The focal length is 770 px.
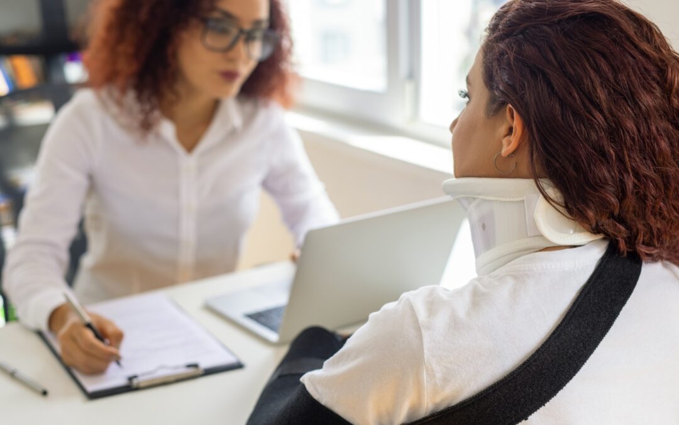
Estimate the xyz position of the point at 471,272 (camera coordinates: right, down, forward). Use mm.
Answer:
(261, 120, 1535)

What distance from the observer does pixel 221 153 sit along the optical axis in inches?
77.4

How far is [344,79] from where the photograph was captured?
284 cm

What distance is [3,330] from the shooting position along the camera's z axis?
1501mm

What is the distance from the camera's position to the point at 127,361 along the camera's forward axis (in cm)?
134

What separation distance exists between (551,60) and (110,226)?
136 centimetres

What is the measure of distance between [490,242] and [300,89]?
1412 mm

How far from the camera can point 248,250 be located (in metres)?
3.20

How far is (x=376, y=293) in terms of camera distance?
4.77 ft

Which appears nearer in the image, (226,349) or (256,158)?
(226,349)

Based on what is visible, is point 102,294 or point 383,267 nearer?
point 383,267

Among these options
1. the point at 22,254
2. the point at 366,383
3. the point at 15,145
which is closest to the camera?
the point at 366,383

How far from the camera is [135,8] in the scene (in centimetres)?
190

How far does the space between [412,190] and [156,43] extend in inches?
31.7

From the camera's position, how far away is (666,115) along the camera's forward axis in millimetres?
884

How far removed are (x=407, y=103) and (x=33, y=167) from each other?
44.1 inches

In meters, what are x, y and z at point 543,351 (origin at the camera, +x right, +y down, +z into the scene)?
(0.22, 0.15, 0.82)

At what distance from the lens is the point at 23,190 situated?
2014 millimetres

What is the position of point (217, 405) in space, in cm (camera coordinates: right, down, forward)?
(-19, 30, 122)

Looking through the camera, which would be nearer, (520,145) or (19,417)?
(520,145)

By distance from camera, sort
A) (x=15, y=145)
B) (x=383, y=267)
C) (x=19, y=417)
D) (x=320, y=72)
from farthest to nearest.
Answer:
(x=320, y=72) > (x=15, y=145) > (x=383, y=267) > (x=19, y=417)

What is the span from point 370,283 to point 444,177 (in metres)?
0.68

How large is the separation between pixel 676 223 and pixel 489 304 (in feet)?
0.88
